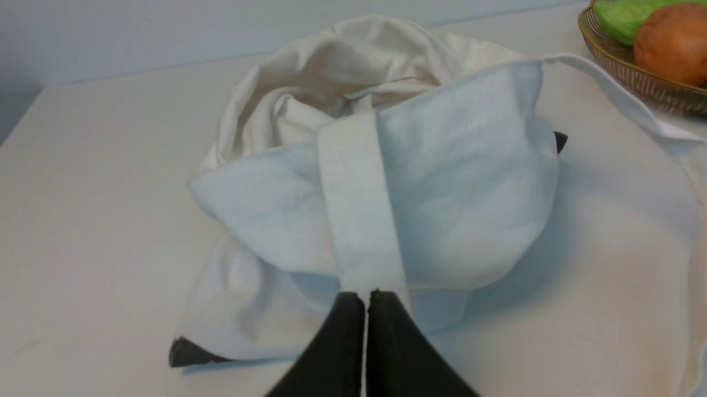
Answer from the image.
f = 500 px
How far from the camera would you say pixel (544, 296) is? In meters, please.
0.278 meters
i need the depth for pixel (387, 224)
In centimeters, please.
16.9 centimeters
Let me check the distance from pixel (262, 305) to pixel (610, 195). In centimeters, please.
23.6 centimeters
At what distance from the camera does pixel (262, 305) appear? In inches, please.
10.8 inches
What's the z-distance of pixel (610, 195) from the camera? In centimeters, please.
33.2 centimeters
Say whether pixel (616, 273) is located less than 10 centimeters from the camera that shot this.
No
